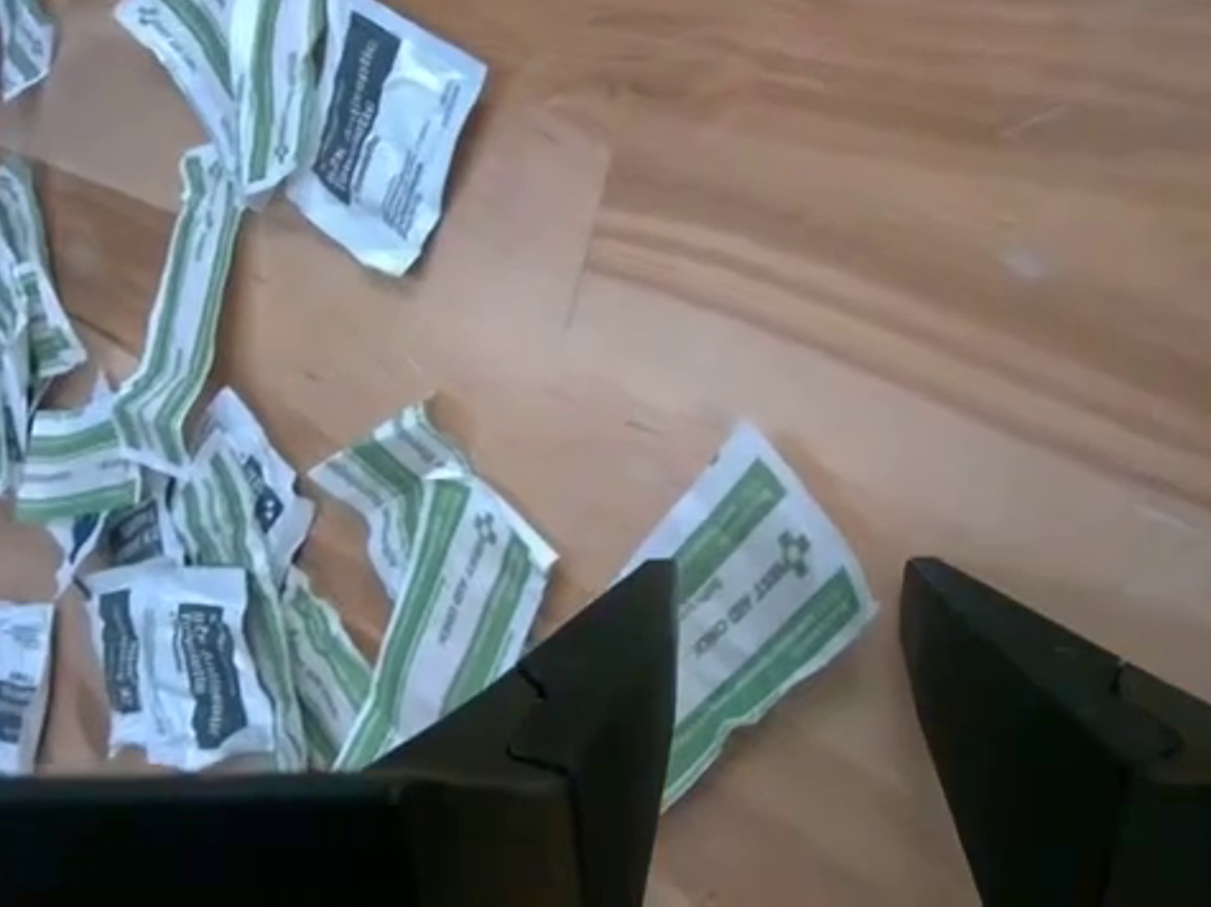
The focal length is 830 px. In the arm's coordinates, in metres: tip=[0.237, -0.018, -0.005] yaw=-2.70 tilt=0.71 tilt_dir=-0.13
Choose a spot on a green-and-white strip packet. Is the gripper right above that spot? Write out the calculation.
Green-and-white strip packet: at (748, 602)
Where the gripper would land: (822, 584)
Offset right in the image: about -0.012 m
Offset up in the image: about -0.003 m
Image right, in the arm's axes = (cos(yaw), sin(yaw)) = (cos(-2.70), sin(-2.70)) = (-0.904, -0.427)
Image up, in the arm's axes = (-sin(yaw), cos(yaw)) = (0.427, -0.904)
Move = offset right * image right + offset up * image up = -0.012 * (-0.904, -0.427) + (-0.003) * (0.427, -0.904) = (0.010, 0.008) m
Target = tip + move = (0.237, -0.018) + (0.010, 0.008) = (0.247, -0.010) m
Distance to move = sqrt(0.010^2 + 0.008^2) = 0.013 m
Lined up (within 0.02 m)? 0.013 < 0.02, so yes
